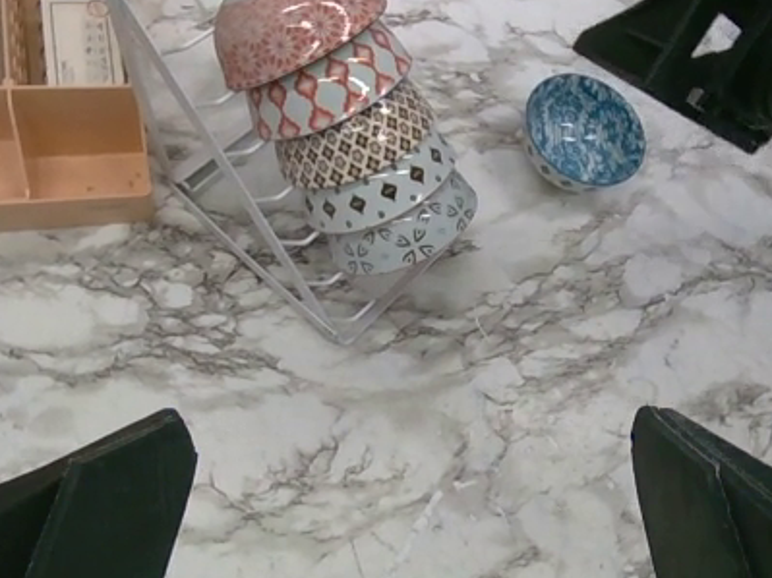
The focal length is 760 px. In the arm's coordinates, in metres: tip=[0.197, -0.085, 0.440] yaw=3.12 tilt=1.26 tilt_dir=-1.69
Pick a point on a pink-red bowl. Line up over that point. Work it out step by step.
Pink-red bowl: at (271, 33)
Going straight down, the gripper lands at: (262, 571)
Gap right in the image: about -0.031 m
Gap up in the image: about 0.281 m
Image right, in the arm's axes = (cos(yaw), sin(yaw)) = (cos(3.12), sin(3.12)) = (-1.000, 0.022)
Image up, in the arm's axes = (-sin(yaw), cos(yaw)) = (-0.022, -1.000)
Move = gap right * image right + gap up * image up = -0.031 * (-1.000, 0.022) + 0.281 * (-0.022, -1.000) = (0.025, -0.282) m
New position = tip + move = (0.197, -0.085) + (0.025, -0.282) = (0.222, -0.367) m
Length of the move = sqrt(0.025^2 + (-0.282)^2) = 0.283 m
Lined up already (within 0.02 m)? 0.283 >= 0.02, so no
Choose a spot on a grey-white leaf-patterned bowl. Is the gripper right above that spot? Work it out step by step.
Grey-white leaf-patterned bowl: at (405, 242)
Going straight down, the gripper lands at: (262, 571)
Gap right in the image: about 0.072 m
Gap up in the image: about 0.207 m
Image right, in the arm's axes = (cos(yaw), sin(yaw)) = (cos(3.12), sin(3.12)) = (-1.000, 0.022)
Image up, in the arm's axes = (-sin(yaw), cos(yaw)) = (-0.022, -1.000)
Move = gap right * image right + gap up * image up = 0.072 * (-1.000, 0.022) + 0.207 * (-0.022, -1.000) = (-0.077, -0.205) m
New position = tip + move = (0.197, -0.085) + (-0.077, -0.205) = (0.120, -0.290) m
Length of the move = sqrt((-0.077)^2 + (-0.205)^2) = 0.219 m
Lined up (within 0.02 m)? 0.219 >= 0.02, so no
